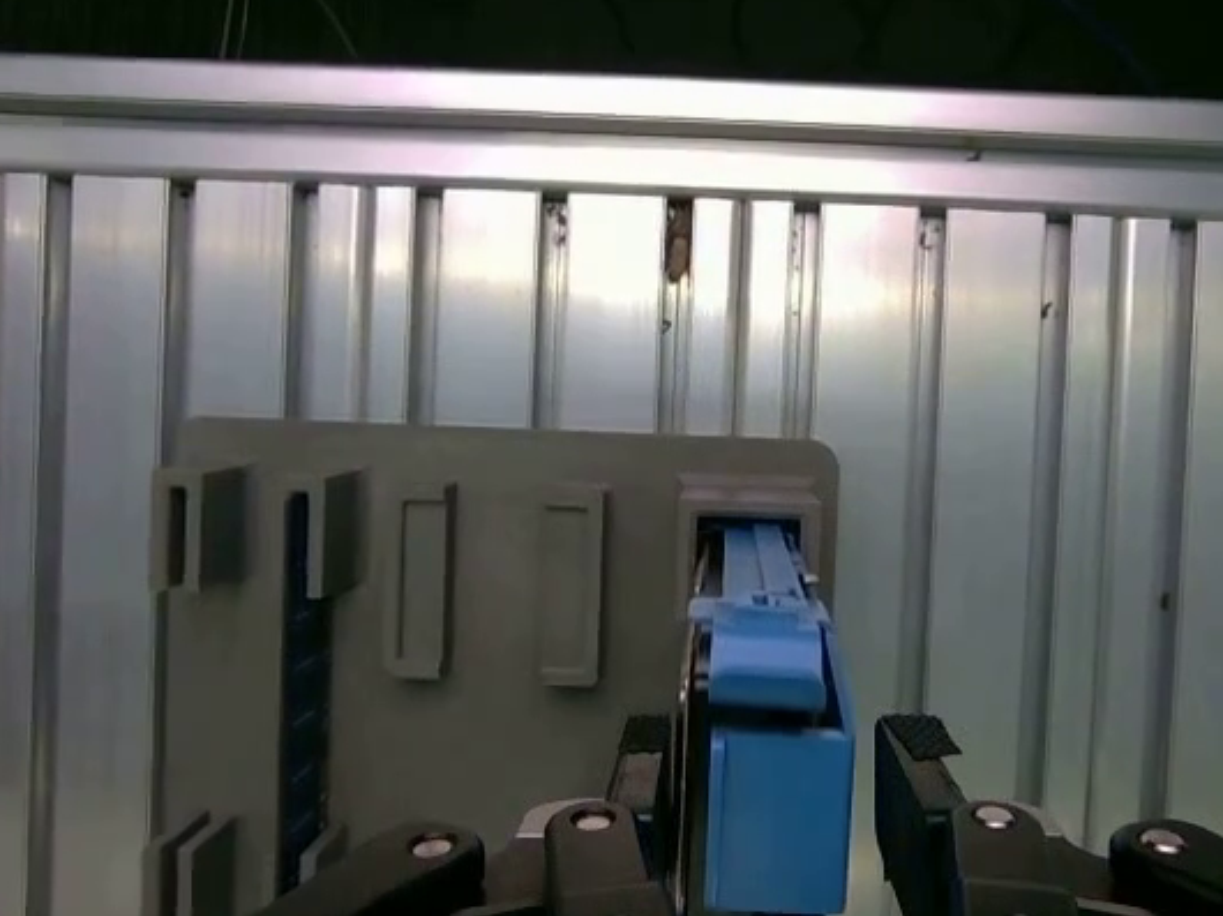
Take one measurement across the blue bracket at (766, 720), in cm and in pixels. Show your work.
True size ≈ 2.0 cm
Opposite edges: (712, 723), (850, 716)
Size in pixels = √((850 - 712)² + (723 - 716)²) = 138 px
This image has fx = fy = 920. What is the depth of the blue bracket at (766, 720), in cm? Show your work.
Depth = focal length × true size / size in pixels = 920 × 2.0 / 138 = 13.3 cm
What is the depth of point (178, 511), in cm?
26.5
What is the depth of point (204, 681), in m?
0.285
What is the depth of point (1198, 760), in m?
0.292
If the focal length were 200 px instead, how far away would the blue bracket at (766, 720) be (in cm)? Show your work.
Depth = focal length × true size / size in pixels = 200 × 2.0 / 138 = 2.9 cm
